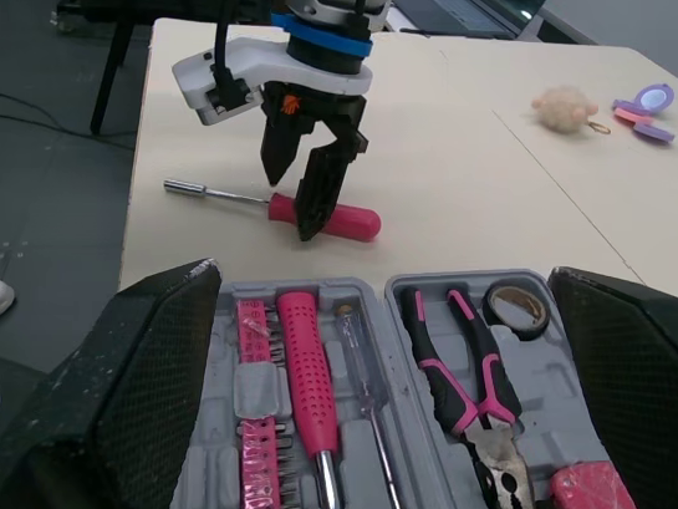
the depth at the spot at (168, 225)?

35.9 centimetres

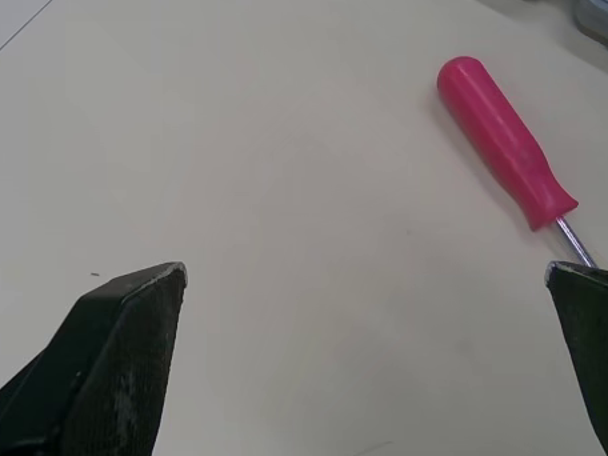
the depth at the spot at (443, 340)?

21.4 centimetres

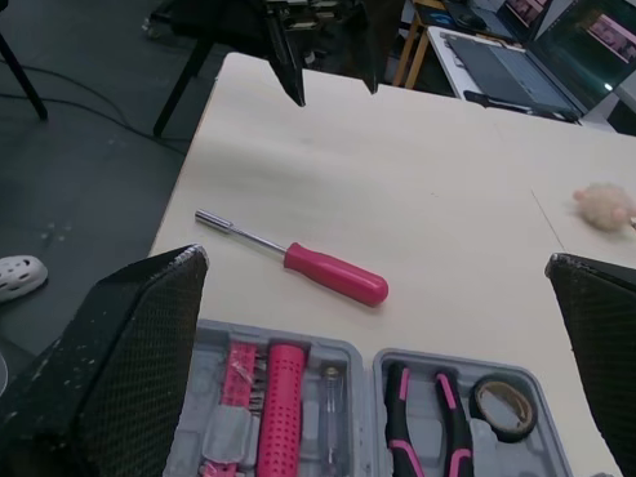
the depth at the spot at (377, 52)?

40.9 centimetres

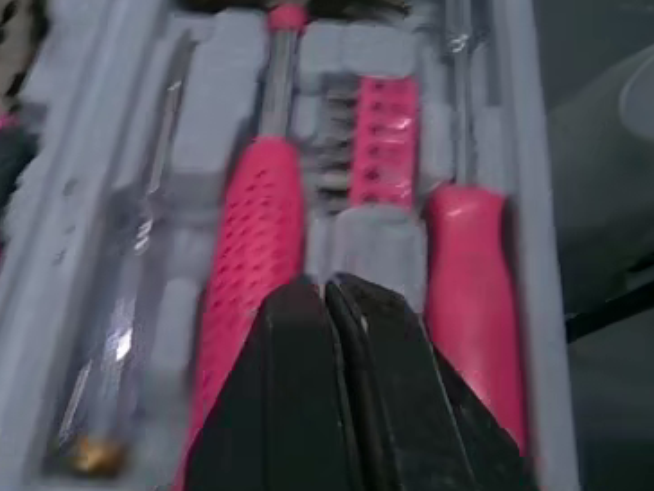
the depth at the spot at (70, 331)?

15.3 centimetres

